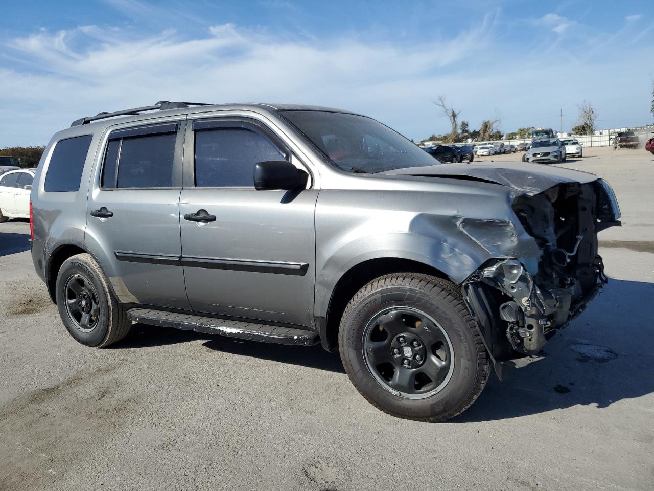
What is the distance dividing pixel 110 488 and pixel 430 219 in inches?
86.7

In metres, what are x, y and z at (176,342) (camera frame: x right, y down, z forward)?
(-1.38, 0.89, 4.93)

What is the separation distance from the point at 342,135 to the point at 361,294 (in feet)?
4.34

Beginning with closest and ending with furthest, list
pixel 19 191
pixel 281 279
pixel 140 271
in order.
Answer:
pixel 281 279, pixel 140 271, pixel 19 191

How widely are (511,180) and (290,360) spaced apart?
2227mm

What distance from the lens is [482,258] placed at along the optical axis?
2.91 m

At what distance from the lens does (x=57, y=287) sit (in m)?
4.89

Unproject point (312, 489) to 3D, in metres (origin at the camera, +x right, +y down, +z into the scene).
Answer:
(-0.07, 1.20, 2.65)

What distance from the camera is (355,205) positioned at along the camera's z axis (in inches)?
130

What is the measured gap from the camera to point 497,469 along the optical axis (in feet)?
8.93

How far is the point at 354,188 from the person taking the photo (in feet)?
11.0

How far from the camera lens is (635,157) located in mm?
32094

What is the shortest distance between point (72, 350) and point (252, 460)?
2.67 meters

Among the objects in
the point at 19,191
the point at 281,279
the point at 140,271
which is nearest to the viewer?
the point at 281,279

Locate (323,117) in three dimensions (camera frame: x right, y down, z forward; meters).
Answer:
(-0.03, -0.99, 4.16)

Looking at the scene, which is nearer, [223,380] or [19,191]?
[223,380]

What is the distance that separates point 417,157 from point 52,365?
346cm

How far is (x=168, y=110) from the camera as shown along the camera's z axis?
14.3ft

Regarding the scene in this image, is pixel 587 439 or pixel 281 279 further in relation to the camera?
pixel 281 279

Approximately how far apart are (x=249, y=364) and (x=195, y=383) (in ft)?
1.54

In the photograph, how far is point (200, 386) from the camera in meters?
3.91

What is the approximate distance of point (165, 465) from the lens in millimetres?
2922

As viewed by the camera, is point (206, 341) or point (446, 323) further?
point (206, 341)
